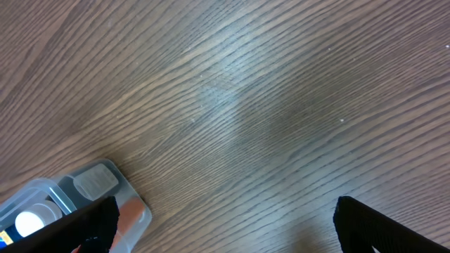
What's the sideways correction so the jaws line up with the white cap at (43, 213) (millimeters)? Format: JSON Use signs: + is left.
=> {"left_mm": 166}
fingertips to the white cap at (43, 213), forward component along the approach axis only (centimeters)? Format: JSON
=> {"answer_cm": 8.3}
